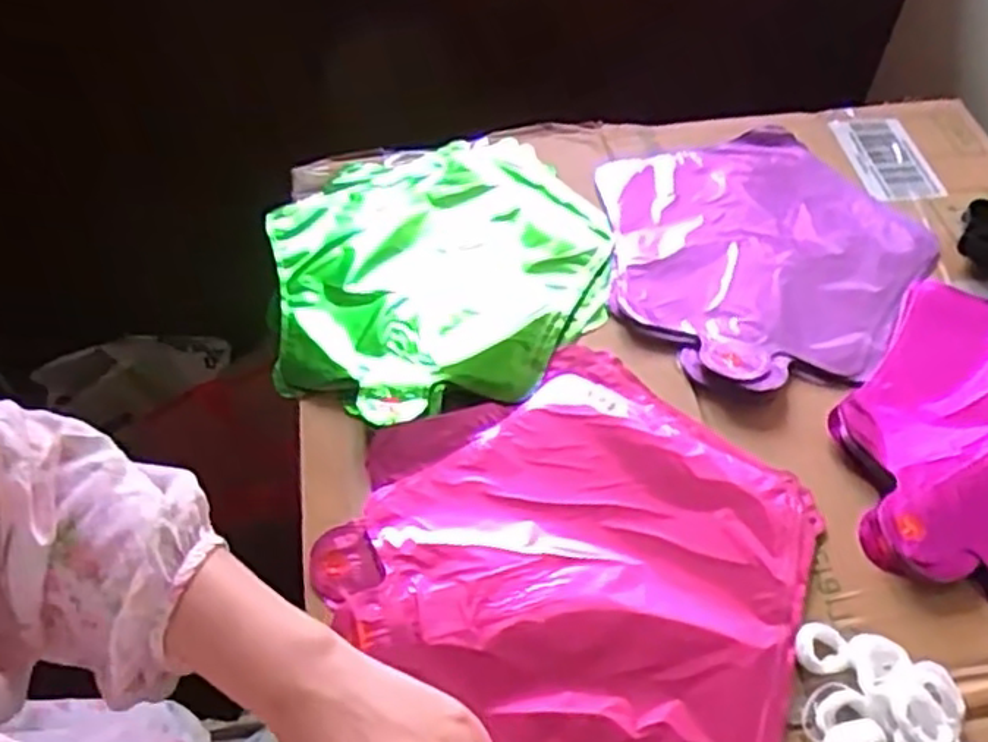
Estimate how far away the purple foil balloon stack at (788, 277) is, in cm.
60.7
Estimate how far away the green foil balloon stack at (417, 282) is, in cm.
60.1
